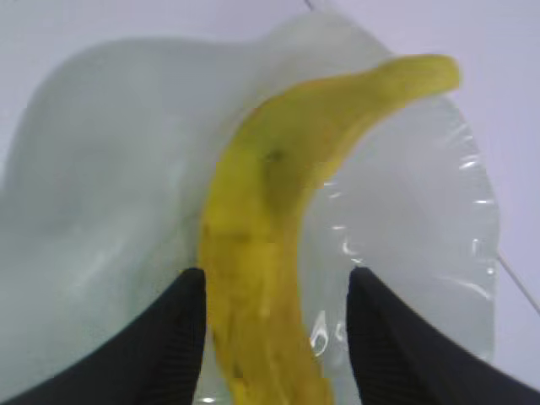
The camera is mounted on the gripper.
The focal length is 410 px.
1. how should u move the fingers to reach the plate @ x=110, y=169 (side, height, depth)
left by 2.5 inches; up by 0.9 inches; forward by 2.1 inches
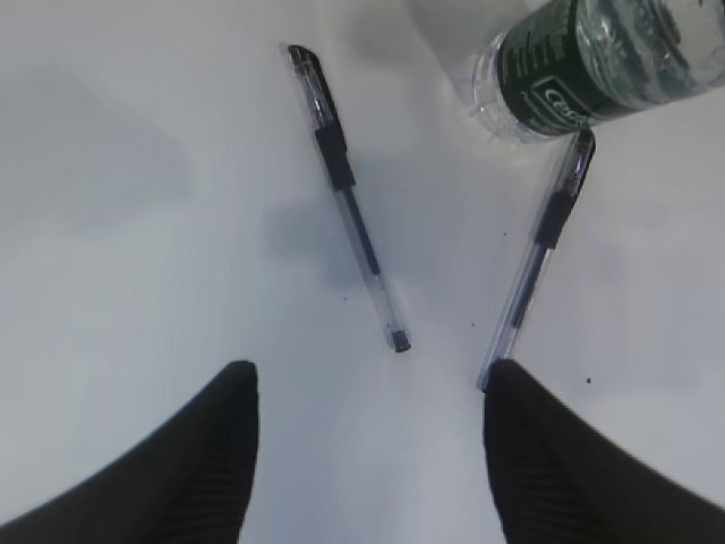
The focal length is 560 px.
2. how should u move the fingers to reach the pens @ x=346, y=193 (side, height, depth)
left by 0.5 inches; up by 0.2 inches; forward by 6.2 inches
